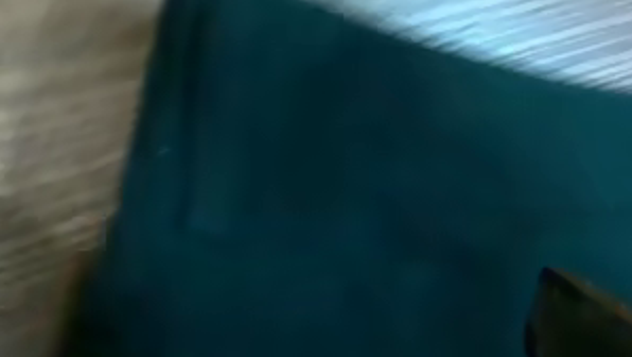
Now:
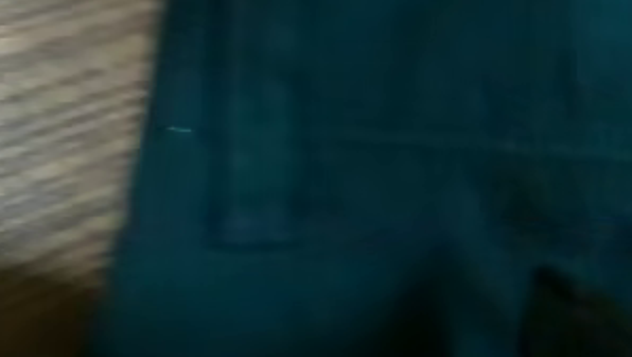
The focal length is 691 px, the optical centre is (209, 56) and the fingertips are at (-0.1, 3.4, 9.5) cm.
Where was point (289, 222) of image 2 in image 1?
[236, 225]
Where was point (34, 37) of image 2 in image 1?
[48, 74]
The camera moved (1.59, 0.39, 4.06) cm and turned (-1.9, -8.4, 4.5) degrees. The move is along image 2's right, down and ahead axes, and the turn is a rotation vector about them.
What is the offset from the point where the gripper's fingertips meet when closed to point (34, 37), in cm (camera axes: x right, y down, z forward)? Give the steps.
Match in image 1: (48, 74)
Lens distortion: small
Corrected for the turn = (48, 74) rotated by (1.9, 8.4, -4.5) degrees = (153, 59)
Shift in x = 153 - 34 = 119 px
Pixels from centre = 153 - 209 = -56 px
Depth = (focal length · move right - pixels from centre · move ahead) / shift = (691 · 1.59 - (-56) · 4.06) / 119 = (1098.69 - (-227.36)) / 119 = 1326.05 / 119 = 11.1 cm
Right of the camera = (x - centre x) · depth / focal length = (34 - 209) · 11.1 / 691 = -2.8 cm
Down from the camera = (y - centre y) · depth / focal length = (37 - 56) · 11.1 / 691 = -0.3 cm
From the fingertips = (right, down, depth) - fingertips = (-2.8, -0.3, 11.1) - (-0.1, 3.4, 9.5) = (-2.7, -3.7, 1.6) cm
If I closed now, would that point be between the fingertips? no
